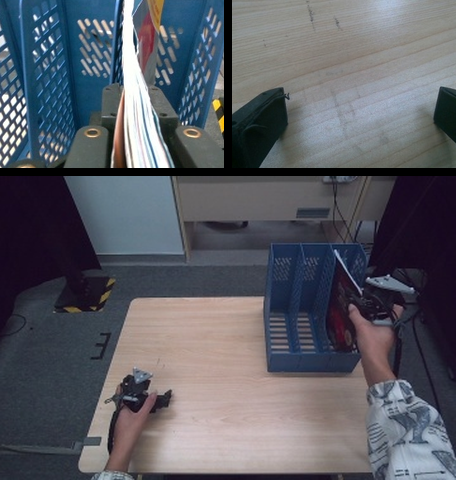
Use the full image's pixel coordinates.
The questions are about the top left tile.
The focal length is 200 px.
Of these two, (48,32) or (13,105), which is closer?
(48,32)

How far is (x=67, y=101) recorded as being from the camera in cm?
30.8

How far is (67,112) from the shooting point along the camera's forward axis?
12.37 inches

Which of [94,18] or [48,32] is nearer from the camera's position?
[48,32]

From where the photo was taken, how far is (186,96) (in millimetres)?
249

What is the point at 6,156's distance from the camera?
305 mm

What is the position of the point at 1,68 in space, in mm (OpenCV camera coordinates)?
(-156, -22, 286)

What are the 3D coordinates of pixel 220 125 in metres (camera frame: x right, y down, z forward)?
(0.663, 0.252, 1.231)

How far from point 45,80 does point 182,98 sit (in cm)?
17.5

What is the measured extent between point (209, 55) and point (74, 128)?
25.5cm

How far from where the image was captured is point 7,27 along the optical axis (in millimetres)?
272

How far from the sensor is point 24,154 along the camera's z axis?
1.113ft

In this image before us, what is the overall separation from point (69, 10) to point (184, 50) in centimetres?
15.1

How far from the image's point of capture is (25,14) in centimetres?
17.8

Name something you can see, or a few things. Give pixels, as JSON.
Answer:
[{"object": "magazine", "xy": [139, 116]}]

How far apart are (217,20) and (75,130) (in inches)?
11.09

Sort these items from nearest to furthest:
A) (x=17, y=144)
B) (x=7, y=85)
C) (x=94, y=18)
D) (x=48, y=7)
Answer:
(x=48, y=7), (x=94, y=18), (x=7, y=85), (x=17, y=144)

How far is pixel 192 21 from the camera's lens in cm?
23.2
